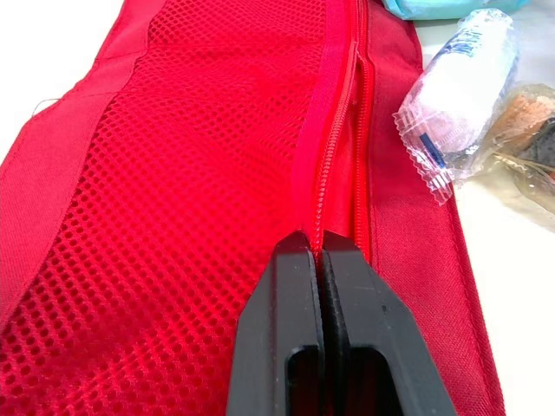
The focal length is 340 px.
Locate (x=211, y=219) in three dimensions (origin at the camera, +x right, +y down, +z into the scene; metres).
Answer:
(-0.023, 0.004, 0.118)

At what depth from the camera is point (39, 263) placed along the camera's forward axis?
11.9 cm

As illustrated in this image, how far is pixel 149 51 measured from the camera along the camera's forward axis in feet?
0.585

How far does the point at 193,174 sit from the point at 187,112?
0.036 meters

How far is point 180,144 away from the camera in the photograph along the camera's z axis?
139 millimetres

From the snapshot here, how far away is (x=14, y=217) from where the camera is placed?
135mm

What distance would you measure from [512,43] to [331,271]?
0.473 ft

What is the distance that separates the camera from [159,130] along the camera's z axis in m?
0.145

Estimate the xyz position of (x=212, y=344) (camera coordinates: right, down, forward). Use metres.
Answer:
(-0.019, 0.038, 0.096)

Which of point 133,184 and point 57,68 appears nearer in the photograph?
point 133,184

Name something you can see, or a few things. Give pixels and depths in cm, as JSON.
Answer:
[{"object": "raised zipper strip", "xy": [327, 161], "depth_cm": 10.1}]

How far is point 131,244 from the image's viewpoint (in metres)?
0.116

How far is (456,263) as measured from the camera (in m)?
0.115

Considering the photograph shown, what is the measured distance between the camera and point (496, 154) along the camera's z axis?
137 mm

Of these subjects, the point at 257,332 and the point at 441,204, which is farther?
the point at 441,204

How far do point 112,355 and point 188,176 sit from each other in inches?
2.55

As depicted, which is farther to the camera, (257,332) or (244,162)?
(244,162)

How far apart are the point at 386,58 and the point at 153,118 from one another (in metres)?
0.116
